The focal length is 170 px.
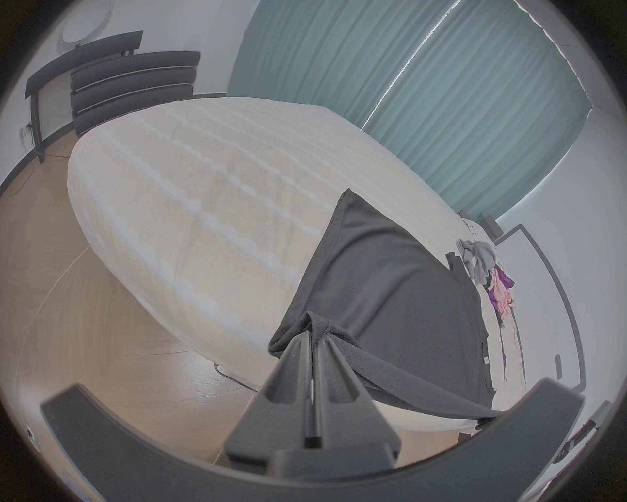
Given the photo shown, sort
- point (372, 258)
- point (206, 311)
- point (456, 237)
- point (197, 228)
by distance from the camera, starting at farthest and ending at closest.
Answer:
point (456, 237) → point (372, 258) → point (197, 228) → point (206, 311)

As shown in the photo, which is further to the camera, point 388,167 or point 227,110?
point 388,167

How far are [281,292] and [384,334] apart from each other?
0.142 meters

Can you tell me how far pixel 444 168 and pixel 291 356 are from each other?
75.81 inches

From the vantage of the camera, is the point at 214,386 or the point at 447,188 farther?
the point at 447,188

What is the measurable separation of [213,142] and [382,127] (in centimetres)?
160.5

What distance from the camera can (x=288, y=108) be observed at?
0.616 metres

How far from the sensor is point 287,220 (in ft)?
0.763

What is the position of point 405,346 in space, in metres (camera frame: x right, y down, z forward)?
(0.126, 0.131, 0.197)

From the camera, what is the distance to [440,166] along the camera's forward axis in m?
1.275

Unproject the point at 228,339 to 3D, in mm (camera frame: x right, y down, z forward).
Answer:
(-80, 83, 137)

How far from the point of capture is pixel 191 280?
5.47 inches

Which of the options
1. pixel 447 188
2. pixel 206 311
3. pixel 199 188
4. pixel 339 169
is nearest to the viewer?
pixel 206 311

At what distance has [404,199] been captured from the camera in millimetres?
537

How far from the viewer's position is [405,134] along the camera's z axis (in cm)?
123.5

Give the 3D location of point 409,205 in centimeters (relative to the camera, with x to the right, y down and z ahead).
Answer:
(32.5, -15.5, 52.5)

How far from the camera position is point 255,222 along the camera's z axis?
0.205 m

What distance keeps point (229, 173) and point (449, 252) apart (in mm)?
625

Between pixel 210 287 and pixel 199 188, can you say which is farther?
pixel 199 188

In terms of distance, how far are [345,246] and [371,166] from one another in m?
0.476

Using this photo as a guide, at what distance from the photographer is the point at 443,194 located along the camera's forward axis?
56.13 inches

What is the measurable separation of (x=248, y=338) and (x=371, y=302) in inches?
6.10

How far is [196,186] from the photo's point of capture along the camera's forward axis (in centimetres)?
18.7
